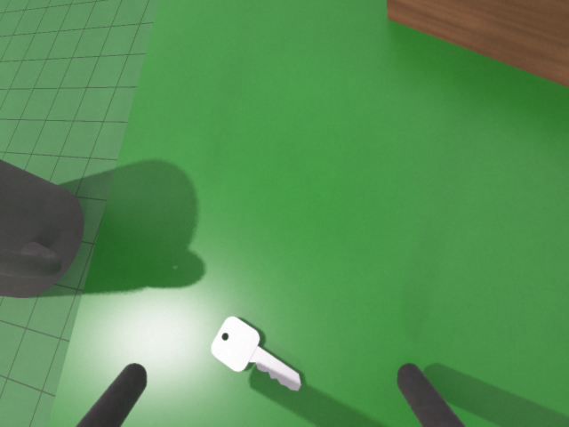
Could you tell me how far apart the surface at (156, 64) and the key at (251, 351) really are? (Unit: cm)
approximately 19.5 centimeters

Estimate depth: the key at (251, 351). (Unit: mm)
approximately 166 millimeters

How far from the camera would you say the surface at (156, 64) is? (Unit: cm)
approximately 24.9 centimeters

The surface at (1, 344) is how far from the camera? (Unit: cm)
approximately 21.3 centimeters

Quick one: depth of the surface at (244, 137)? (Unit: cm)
approximately 20.8 centimeters

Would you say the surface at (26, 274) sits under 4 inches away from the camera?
no

